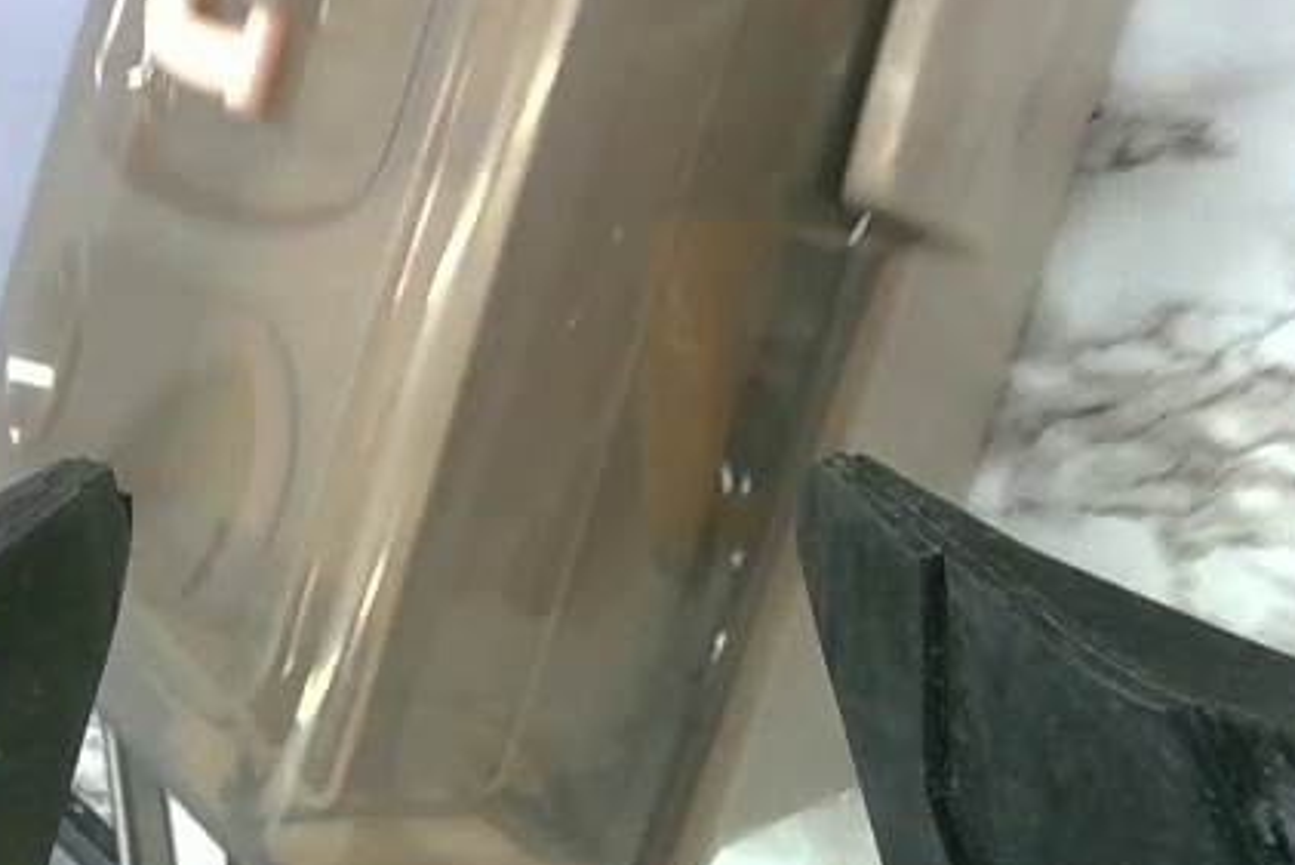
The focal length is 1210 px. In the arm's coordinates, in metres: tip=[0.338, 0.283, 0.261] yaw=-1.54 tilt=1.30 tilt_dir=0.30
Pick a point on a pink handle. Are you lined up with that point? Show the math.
Pink handle: at (226, 60)
Spot straight below the gripper: (639, 519)
Offset right in the picture ≈ -0.105 m
Offset up in the picture ≈ 0.113 m
Picture right, in the arm's axes = (cos(yaw), sin(yaw)) = (cos(-1.54), sin(-1.54)) = (0.031, -1.000)
Picture up, in the arm's axes = (-sin(yaw), cos(yaw)) = (1.000, 0.031)
Move = offset right × picture right + offset up × picture up = -0.105 × (0.031, -1.000) + 0.113 × (1.000, 0.031) = (0.110, 0.109) m
Goal = tip + move = (0.338, 0.283) + (0.110, 0.109) = (0.448, 0.392) m
Length of the move = √(0.110² + 0.109²) = 0.155 m
Lined up (within 0.02 m)? 0.155 ≥ 0.02, so no
